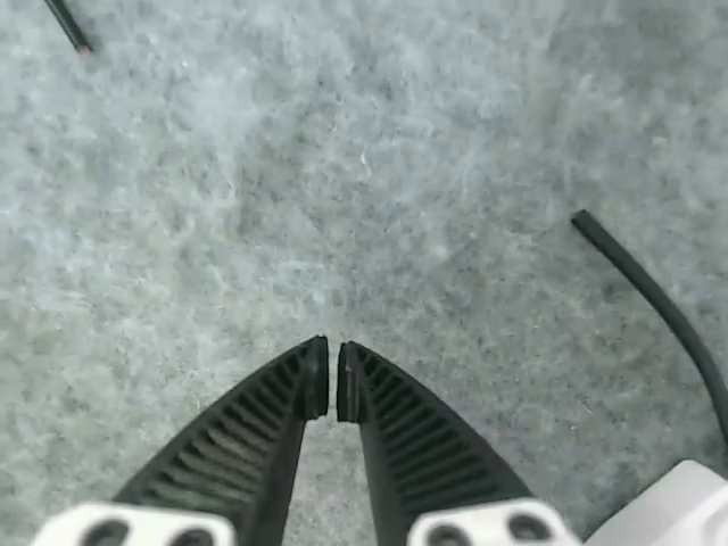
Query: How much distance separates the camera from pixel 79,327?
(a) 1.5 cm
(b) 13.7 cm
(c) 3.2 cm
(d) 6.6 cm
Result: b
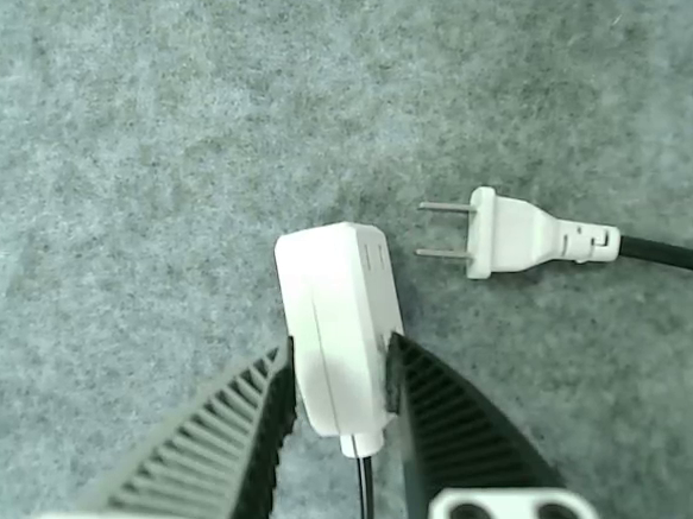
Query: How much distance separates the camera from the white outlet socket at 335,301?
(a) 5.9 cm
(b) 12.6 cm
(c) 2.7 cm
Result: b
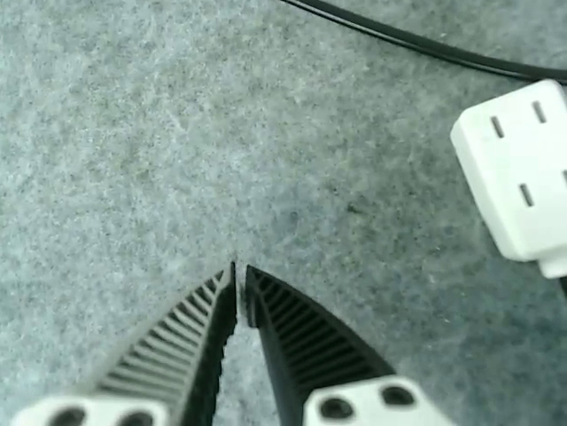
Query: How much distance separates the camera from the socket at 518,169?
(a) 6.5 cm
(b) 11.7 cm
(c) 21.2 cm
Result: b
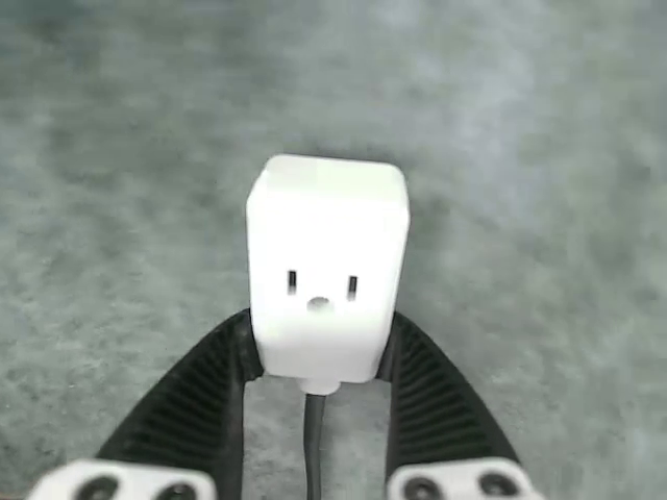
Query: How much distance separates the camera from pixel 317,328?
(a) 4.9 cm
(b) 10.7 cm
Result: b
